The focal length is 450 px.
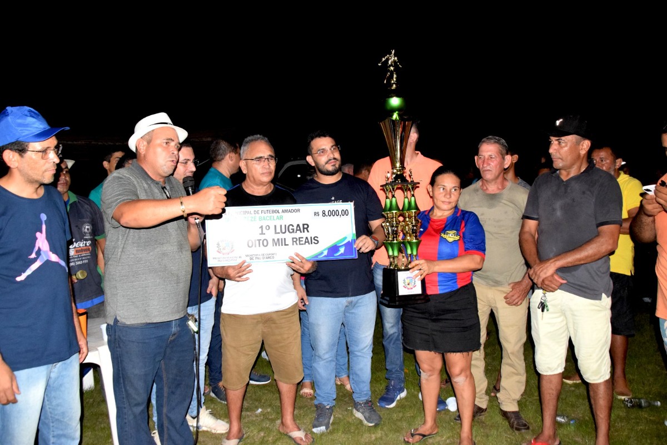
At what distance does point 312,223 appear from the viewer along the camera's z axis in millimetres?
3881

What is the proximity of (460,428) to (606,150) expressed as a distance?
3713mm

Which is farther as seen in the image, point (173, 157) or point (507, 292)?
point (507, 292)

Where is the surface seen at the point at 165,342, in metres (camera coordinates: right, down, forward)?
(-1.17, 0.84, 3.11)

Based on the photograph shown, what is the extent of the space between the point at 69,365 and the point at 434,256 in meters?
2.80

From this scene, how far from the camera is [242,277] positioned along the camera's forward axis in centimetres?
380

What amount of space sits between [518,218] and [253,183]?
8.28 ft

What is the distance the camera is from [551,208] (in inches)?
151

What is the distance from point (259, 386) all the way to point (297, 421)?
1.04 m

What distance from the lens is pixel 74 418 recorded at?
2.91 m

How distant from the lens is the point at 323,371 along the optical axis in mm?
4273

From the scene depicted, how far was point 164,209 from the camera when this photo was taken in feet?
8.84

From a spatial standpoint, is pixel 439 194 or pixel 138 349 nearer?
pixel 138 349

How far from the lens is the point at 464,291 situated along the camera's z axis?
3820mm

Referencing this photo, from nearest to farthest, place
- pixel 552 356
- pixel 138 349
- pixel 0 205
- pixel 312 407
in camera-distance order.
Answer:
pixel 0 205
pixel 138 349
pixel 552 356
pixel 312 407

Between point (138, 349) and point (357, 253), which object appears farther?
point (357, 253)

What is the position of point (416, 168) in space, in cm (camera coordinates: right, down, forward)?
(93, -60, 504)

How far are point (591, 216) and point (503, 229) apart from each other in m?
0.80

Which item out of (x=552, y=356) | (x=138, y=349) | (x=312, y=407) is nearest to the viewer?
(x=138, y=349)

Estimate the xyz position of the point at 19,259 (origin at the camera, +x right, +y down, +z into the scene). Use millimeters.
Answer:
(-1810, 213, 2578)

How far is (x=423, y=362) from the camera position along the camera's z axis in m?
3.87

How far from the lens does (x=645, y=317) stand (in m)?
7.90

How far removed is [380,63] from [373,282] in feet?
7.00
